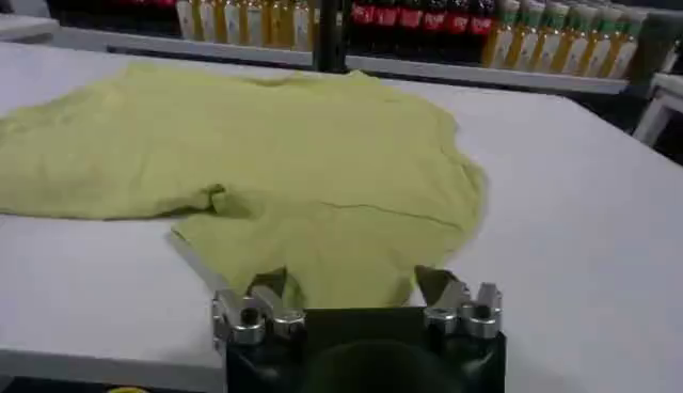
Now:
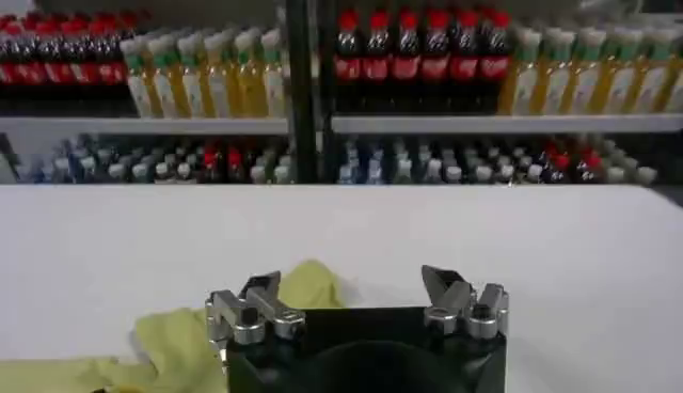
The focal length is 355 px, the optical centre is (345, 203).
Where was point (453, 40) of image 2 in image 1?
[450, 0]
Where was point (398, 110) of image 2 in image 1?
[401, 54]
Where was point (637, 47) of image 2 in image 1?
[591, 21]
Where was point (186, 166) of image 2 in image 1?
hidden
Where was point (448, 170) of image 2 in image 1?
hidden
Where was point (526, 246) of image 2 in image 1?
[480, 110]
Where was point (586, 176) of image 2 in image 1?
hidden
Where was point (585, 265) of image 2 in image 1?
[511, 119]
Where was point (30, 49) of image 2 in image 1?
out of view
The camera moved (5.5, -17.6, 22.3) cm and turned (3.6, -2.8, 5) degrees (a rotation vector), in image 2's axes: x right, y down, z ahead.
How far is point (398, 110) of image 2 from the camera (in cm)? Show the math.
Same point in image 1: (401, 54)
Lens distortion: small
Without the rotation = (401, 54) rotated by (-3.6, 2.8, -5) degrees = (405, 74)
Parallax in y = 74 - 110 = -36 px
Pixels from centre = 74 - 203 = -129 px
Depth = (focal length * move down - pixels from centre * move ahead) / parallax = (355 * (-17.6) - (-129) * 22.3) / (-36) = (-6248 - (-2876.7)) / (-36) = -3371.3 / (-36) = 93.6 cm
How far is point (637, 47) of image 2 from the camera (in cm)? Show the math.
Same point in image 1: (591, 21)
Lens distortion: small
Without the rotation = (591, 21) rotated by (-3.6, 2.8, -5) degrees = (593, 21)
Parallax in x = 593 - 637 = -44 px
Pixels from centre = 593 - 345 = 248 px
Depth = (focal length * move right - pixels from centre * move ahead) / parallax = (355 * 5.5 - 248 * 22.3) / (-44) = (1952.5 - 5530.4) / (-44) = -3577.9 / (-44) = 81.3 cm
